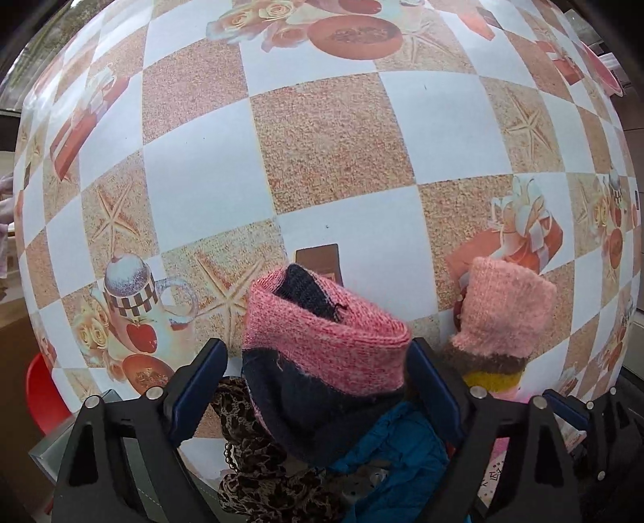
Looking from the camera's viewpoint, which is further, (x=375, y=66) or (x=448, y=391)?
(x=375, y=66)

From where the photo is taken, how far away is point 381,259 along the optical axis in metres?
0.108

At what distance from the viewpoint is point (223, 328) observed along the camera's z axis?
0.384ft

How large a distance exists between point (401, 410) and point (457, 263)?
7.7 centimetres

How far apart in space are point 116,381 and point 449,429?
0.212m

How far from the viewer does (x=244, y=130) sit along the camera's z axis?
0.322ft

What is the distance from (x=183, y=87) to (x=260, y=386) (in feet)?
0.501

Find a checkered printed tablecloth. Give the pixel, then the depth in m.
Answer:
[330, 148], 0.099 m

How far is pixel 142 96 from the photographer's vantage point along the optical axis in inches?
3.58

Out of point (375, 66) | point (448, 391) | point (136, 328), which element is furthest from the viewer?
point (136, 328)

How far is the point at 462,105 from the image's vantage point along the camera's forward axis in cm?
9.1

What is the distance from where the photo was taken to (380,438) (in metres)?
0.092

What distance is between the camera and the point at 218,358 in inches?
3.99

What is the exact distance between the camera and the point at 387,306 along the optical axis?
11.3 centimetres

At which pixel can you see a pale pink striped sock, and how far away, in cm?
[502,317], 8.7 cm

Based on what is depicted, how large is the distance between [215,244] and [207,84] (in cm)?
8.8

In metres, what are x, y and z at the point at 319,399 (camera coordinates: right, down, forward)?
(0.001, 0.038, 0.069)

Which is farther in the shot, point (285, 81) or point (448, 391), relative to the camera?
point (285, 81)

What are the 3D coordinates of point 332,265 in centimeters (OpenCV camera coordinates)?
(0.7, -0.4, 11.0)
